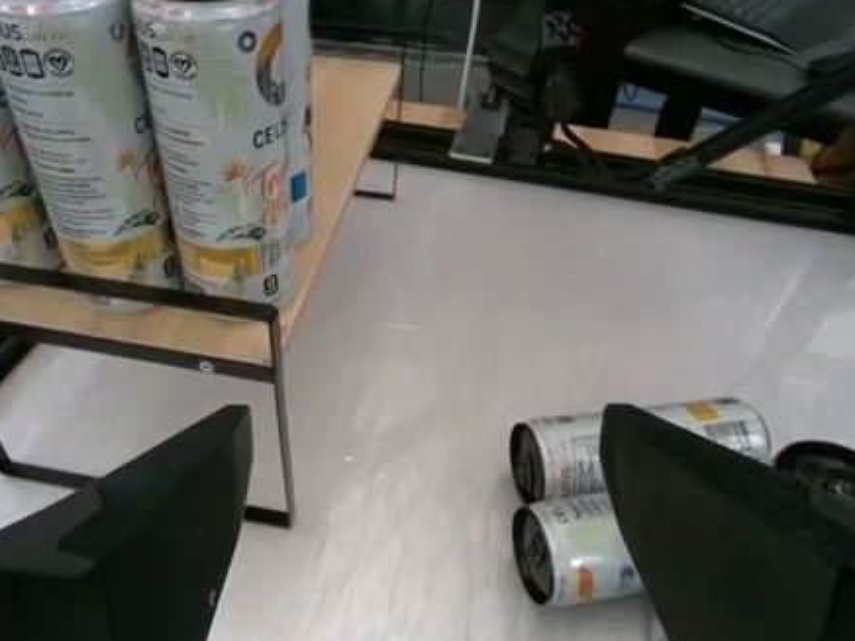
Q1. Robot: what's my move to the silver can at pixel (x=577, y=569) in my own frame, on all axes? Use mm. Format: JSON Positive means right and up and forward.
A1. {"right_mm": 103, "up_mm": -184, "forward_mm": 173}

